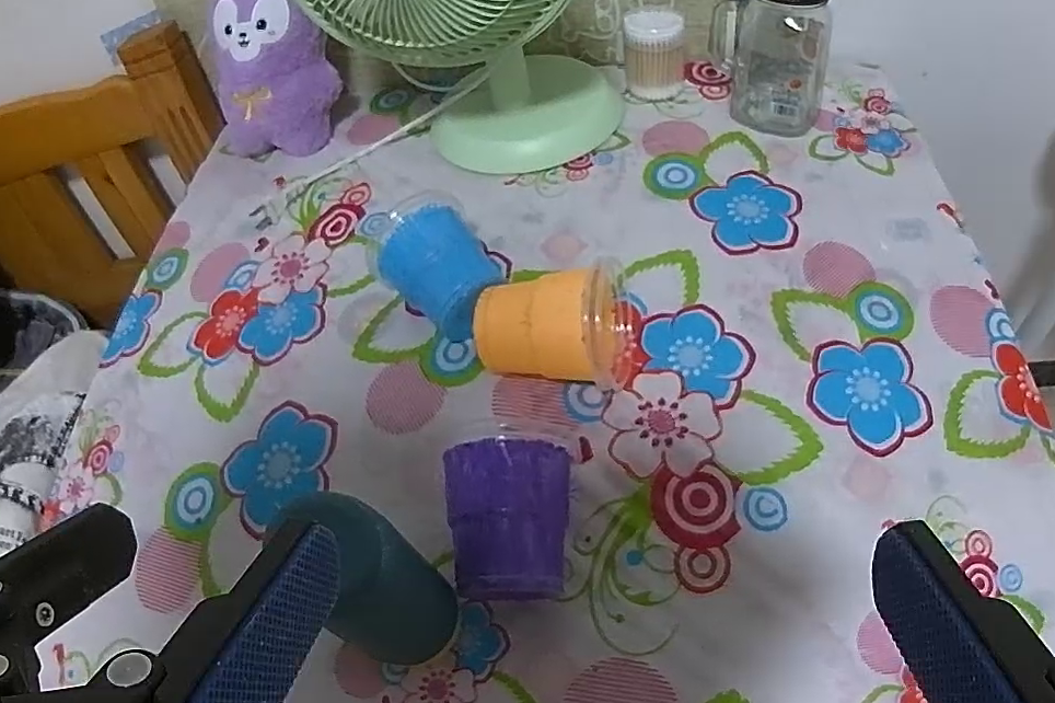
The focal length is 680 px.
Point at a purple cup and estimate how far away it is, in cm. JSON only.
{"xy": [506, 520], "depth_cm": 30.2}
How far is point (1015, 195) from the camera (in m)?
0.782
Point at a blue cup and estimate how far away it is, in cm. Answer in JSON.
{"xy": [435, 265], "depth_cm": 41.3}
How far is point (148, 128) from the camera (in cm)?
62.0
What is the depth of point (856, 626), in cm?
31.0
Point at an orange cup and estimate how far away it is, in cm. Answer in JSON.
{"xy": [549, 319], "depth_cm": 37.3}
